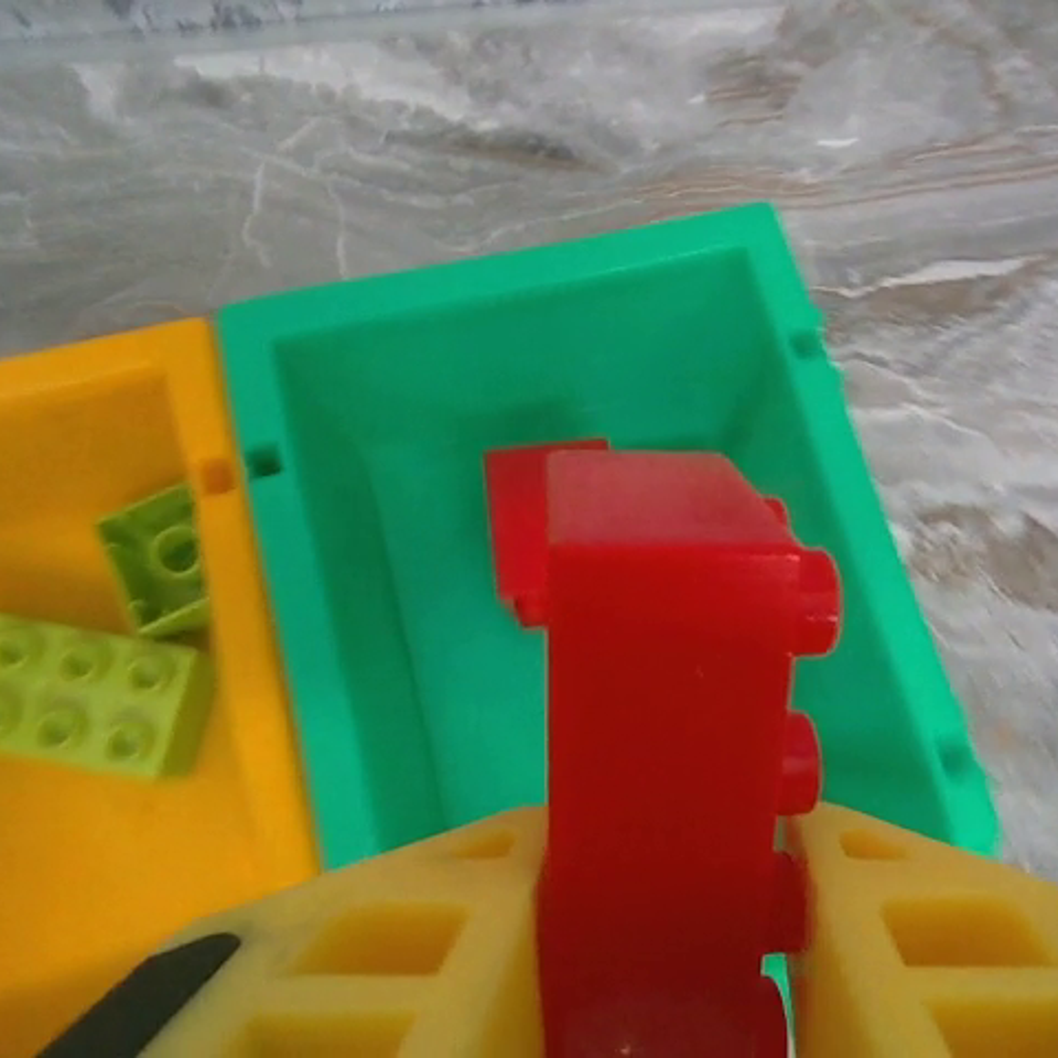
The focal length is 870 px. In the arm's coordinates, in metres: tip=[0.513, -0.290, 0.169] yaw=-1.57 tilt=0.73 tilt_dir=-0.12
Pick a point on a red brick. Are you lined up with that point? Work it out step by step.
Red brick: at (673, 728)
Going straight down, the gripper lands at: (673, 855)
Offset right in the picture ≈ -0.003 m
Offset up in the picture ≈ 0.012 m
Picture right, in the arm's axes = (cos(yaw), sin(yaw)) = (cos(-1.57), sin(-1.57)) = (0.001, -1.000)
Picture up, in the arm's axes = (-sin(yaw), cos(yaw)) = (1.000, 0.001)
Move = offset right × picture right + offset up × picture up = -0.003 × (0.001, -1.000) + 0.012 × (1.000, 0.001) = (0.012, 0.003) m
Goal = tip + move = (0.513, -0.290) + (0.012, 0.003) = (0.525, -0.287) m
Distance to move = √(0.012² + 0.003²) = 0.012 m
Lined up (within 0.02 m)? 0.012 < 0.02, so yes
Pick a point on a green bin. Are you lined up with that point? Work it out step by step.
Green bin: at (386, 353)
Going straight down, the gripper lands at: (673, 855)
Offset right in the picture ≈ -0.054 m
Offset up in the picture ≈ 0.096 m
Picture right, in the arm's axes = (cos(yaw), sin(yaw)) = (cos(-1.57), sin(-1.57)) = (0.001, -1.000)
Picture up, in the arm's axes = (-sin(yaw), cos(yaw)) = (1.000, 0.001)
Move = offset right × picture right + offset up × picture up = -0.054 × (0.001, -1.000) + 0.096 × (1.000, 0.001) = (0.096, 0.054) m
Goal = tip + move = (0.513, -0.290) + (0.096, 0.054) = (0.609, -0.236) m
Distance to move = √(0.096² + 0.054²) = 0.110 m
Lined up (within 0.02 m)? 0.110 ≥ 0.02, so no
